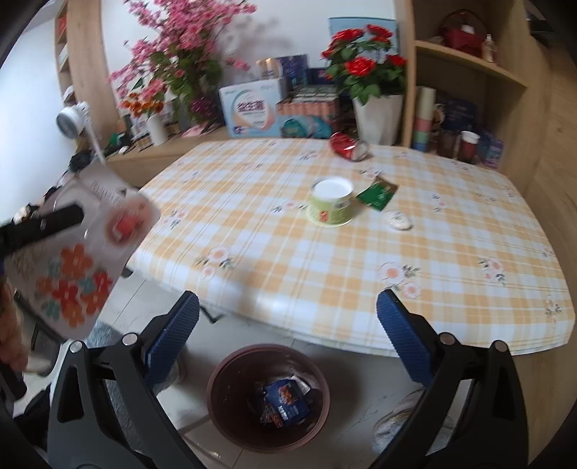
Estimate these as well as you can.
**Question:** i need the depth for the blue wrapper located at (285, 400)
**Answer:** About 19.5 in from the camera.

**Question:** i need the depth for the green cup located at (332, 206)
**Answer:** About 13.9 in from the camera.

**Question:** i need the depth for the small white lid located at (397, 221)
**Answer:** About 13.6 in from the camera.

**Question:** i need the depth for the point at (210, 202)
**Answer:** About 18.5 in from the camera.

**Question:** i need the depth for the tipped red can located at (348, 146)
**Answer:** About 20.4 in from the camera.

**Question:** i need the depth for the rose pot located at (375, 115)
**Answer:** About 23.0 in from the camera.

